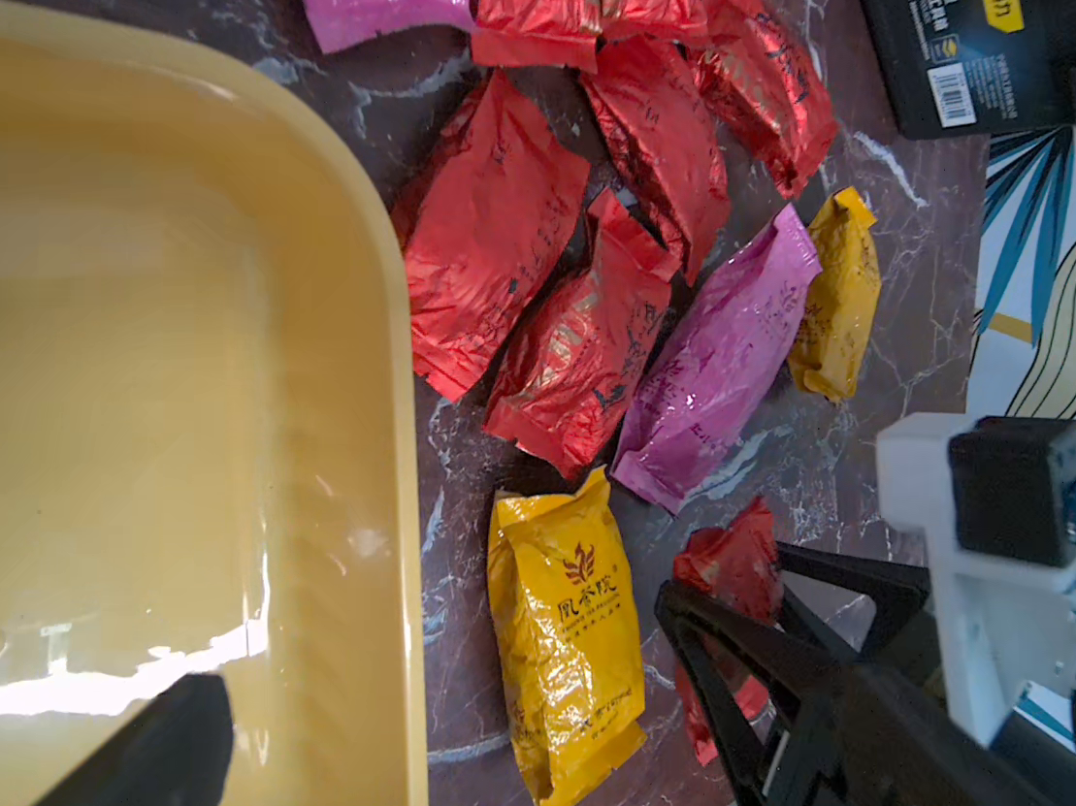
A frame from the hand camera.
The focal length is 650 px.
How far is the red sachet at (x=487, y=212) from the pink sachet at (x=706, y=382)?
A: 23.3 inches
B: 10.9 inches
C: 5.1 inches
D: 49.6 inches
C
open gripper how much for the pink sachet at (x=706, y=382)?
A: 0.8 inches
B: 1.3 inches
C: 2.0 inches
C
What is the maximum extent of the pink sachet at (x=706, y=382)?
A: 5.5 inches
B: 11.9 inches
A
How far from the camera would you say the red sachet at (x=487, y=212) is?
A: 36.0 inches
B: 74.0 inches
C: 8.5 inches
D: 17.5 inches
C
